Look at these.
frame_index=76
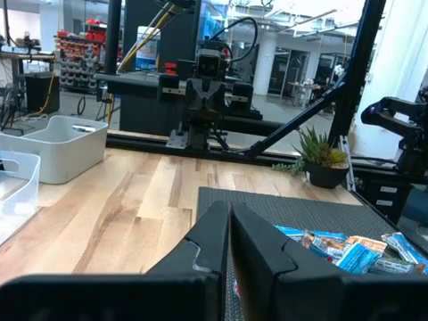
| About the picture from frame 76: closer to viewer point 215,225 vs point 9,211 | Point 215,225 |
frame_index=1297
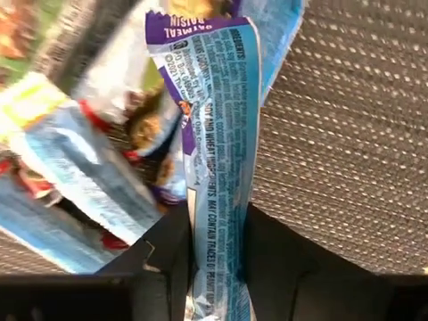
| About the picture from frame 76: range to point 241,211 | 3.8 inches |
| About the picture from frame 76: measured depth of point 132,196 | 20.2 inches |
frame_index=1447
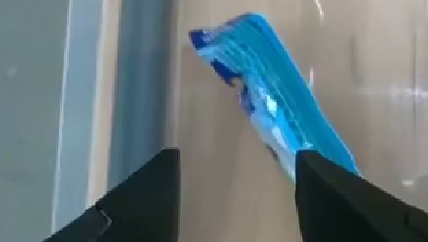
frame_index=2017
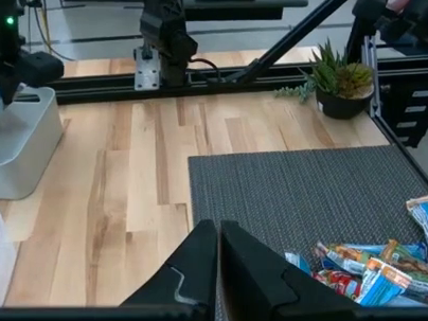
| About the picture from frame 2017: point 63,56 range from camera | 99.5 inches |
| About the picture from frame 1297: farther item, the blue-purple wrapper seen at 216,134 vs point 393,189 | Point 393,189 |
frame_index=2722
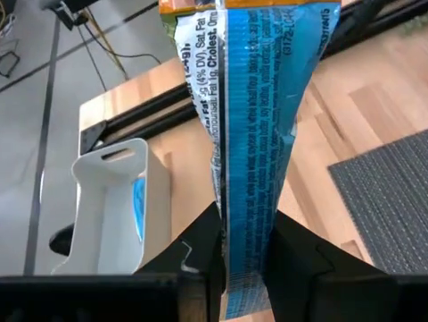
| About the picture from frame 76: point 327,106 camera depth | 28.8 inches |
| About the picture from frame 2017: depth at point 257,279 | 2.7 inches |
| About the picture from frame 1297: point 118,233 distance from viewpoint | 5.4 inches |
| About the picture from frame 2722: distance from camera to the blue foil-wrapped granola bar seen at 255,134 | 2.7 inches |
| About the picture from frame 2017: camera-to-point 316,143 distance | 24.1 inches |
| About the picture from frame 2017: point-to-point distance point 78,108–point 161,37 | 8.5 inches |
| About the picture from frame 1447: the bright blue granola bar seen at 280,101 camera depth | 6.9 inches |
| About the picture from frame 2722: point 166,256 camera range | 2.6 inches |
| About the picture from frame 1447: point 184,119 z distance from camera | 8.5 inches |
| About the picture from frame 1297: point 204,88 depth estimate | 3.1 inches |
